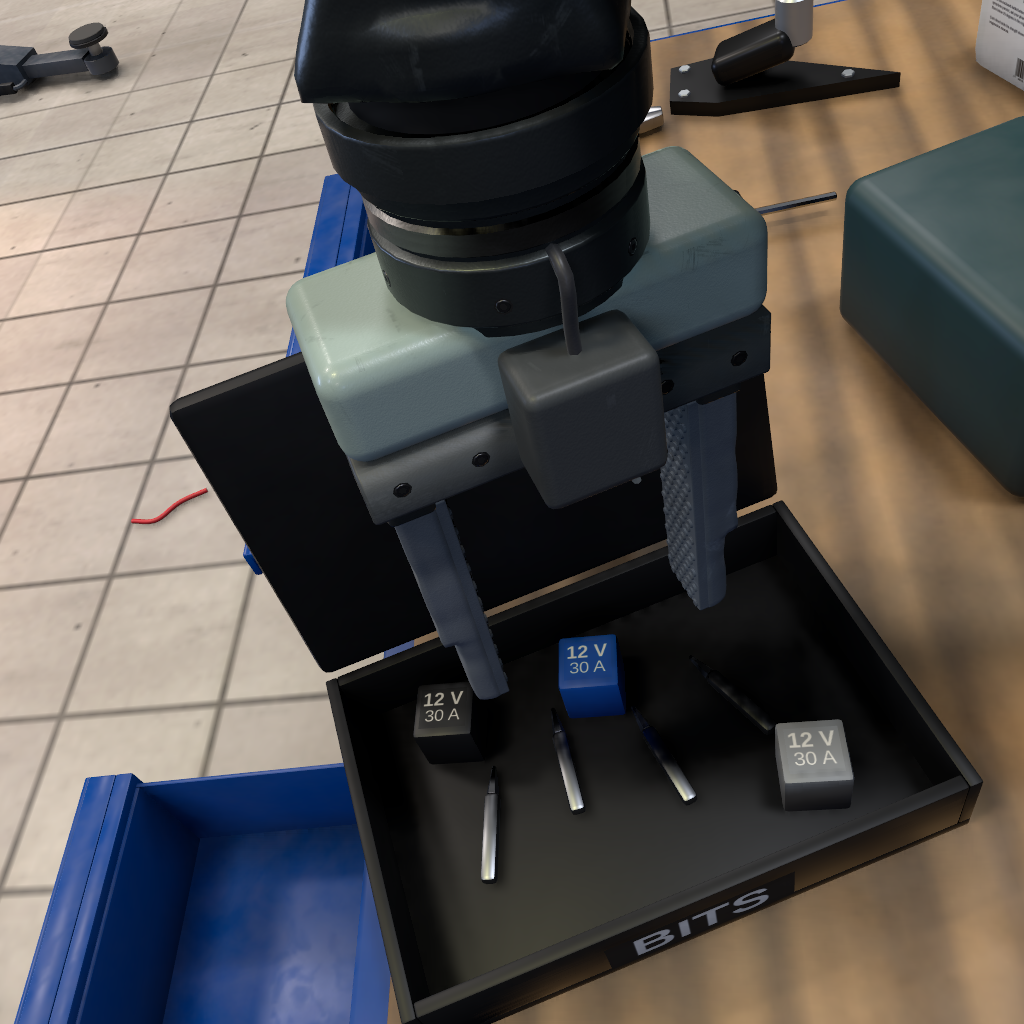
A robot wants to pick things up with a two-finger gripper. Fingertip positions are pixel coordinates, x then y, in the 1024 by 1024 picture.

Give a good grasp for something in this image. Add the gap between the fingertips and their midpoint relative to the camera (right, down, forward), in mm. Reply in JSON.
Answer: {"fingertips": [[547, 729], [654, 685]], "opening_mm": 55, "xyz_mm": [42, 92, 463]}

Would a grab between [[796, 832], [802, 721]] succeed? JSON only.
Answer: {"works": true}

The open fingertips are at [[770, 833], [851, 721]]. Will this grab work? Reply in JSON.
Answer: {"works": true}

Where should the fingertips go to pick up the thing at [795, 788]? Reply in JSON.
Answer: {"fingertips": [[752, 778], [874, 772]]}

